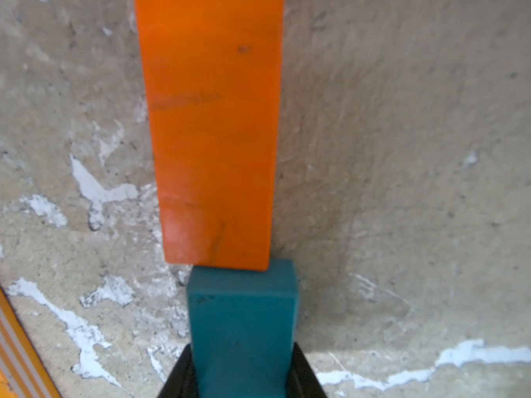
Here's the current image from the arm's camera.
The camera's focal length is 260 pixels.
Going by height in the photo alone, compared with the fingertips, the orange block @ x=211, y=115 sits higher.
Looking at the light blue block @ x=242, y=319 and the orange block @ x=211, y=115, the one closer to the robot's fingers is the light blue block.
